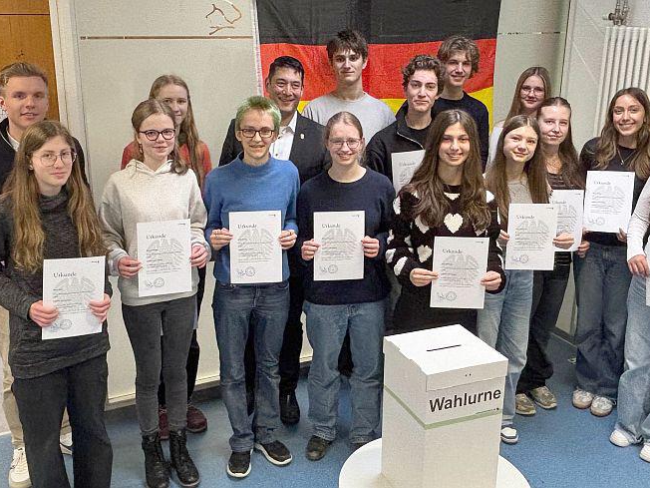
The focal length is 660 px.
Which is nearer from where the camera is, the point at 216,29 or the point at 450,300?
the point at 450,300

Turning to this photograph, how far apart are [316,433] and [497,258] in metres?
1.20

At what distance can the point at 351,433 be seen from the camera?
3183mm

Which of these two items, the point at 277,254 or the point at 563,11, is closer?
the point at 277,254

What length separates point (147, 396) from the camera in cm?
281

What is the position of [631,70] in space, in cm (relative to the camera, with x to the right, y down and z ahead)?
(183, -104, 390)

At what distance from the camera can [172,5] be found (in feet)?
10.6

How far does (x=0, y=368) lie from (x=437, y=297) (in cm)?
295

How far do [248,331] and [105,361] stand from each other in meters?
0.67

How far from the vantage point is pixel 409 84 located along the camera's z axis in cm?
309

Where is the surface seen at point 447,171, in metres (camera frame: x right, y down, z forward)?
(0.52, -0.31, 2.79)

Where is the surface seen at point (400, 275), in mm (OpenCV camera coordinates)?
(320, 135, 2798)

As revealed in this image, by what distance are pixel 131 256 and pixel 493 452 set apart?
159cm

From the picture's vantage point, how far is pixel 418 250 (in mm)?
2821

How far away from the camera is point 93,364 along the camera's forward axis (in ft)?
7.99

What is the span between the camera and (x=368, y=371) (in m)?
3.05

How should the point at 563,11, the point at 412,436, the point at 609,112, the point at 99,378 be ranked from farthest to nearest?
1. the point at 563,11
2. the point at 609,112
3. the point at 99,378
4. the point at 412,436

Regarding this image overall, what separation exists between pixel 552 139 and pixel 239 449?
2077 millimetres

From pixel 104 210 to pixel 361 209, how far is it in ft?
3.41

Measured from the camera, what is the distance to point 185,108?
3028 mm

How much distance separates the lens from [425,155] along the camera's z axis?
9.21 feet

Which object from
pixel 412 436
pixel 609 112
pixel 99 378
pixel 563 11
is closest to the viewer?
pixel 412 436

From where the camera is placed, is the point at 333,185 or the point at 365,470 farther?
the point at 333,185
